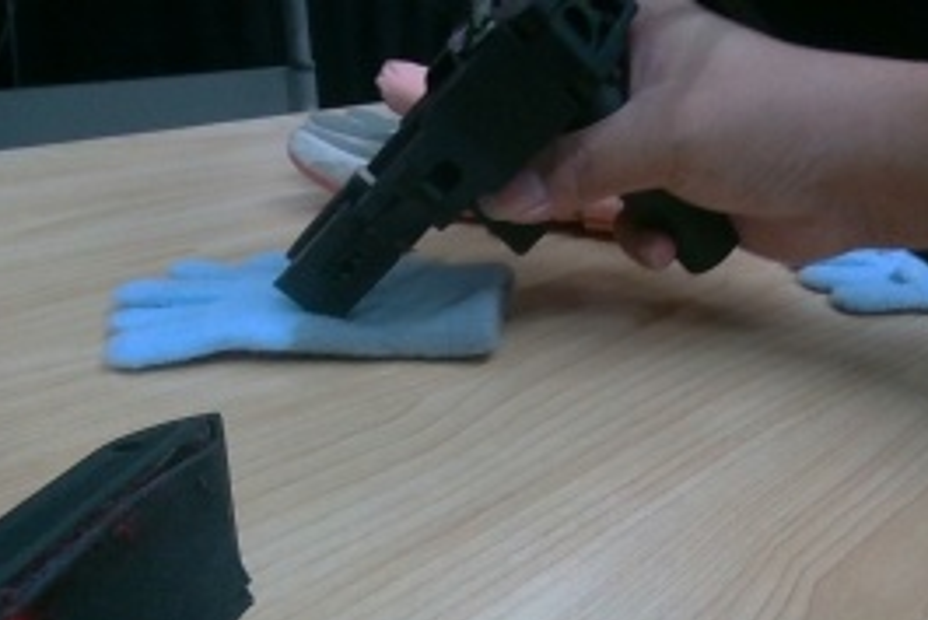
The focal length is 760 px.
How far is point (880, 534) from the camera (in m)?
0.196
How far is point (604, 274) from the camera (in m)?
0.320
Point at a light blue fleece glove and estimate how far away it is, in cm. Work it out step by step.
Position in the image: (197, 313)
Edges: (112, 312), (501, 303)
Size in pixels = √((501 - 112)² + (312 - 303)²) = 389 px
Actual size ≈ 13.6 cm
Depth = focal length · actual size / size in pixels = 760 · 13.6 / 389 = 26.6 cm
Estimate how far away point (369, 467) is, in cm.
20.6
